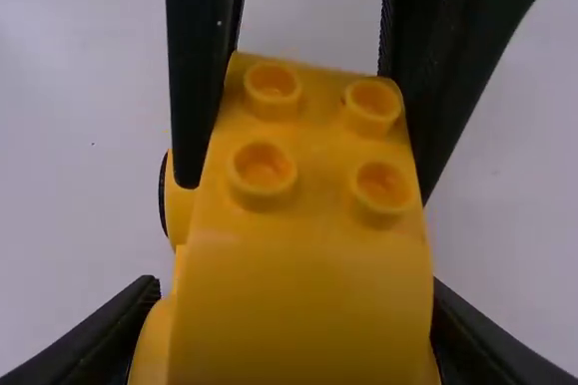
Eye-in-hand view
to get to the studded top block located at (304, 209), which way does the gripper go and how far on each axis
A) right by 0.3 cm, up by 4.3 cm, back by 2.6 cm B) right by 0.3 cm, down by 4.3 cm, back by 2.6 cm
=> A)
